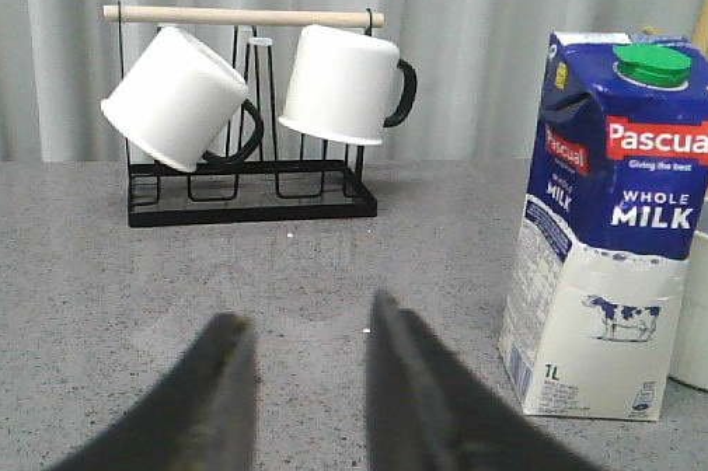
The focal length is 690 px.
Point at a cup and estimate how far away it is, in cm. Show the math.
Pixel: (342, 76)
Endpoints: (338, 140), (365, 36)
Apparent size = √((365 - 338)² + (140 - 36)²) = 107 px
Actual size ≈ 8.7 cm
Depth = focal length · actual size / apparent size = 690 · 8.7 / 107 = 56.1 cm
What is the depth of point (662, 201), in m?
0.325
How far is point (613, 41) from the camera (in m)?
0.359
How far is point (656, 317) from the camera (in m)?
0.350
